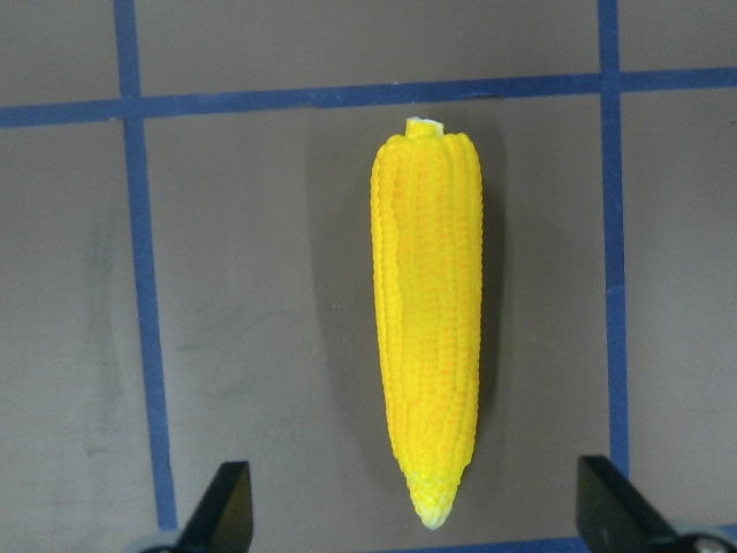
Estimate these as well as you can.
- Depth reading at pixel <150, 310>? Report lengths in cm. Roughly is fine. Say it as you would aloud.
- Twenty-six centimetres.
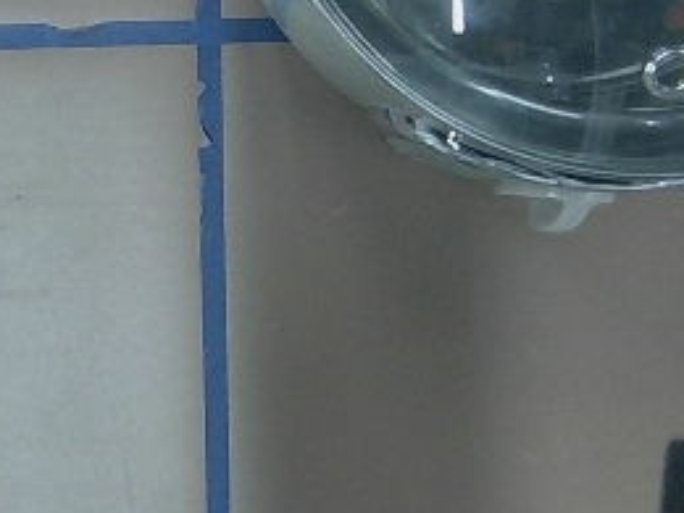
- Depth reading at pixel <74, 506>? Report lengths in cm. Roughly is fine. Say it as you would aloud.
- Fifty-one centimetres.
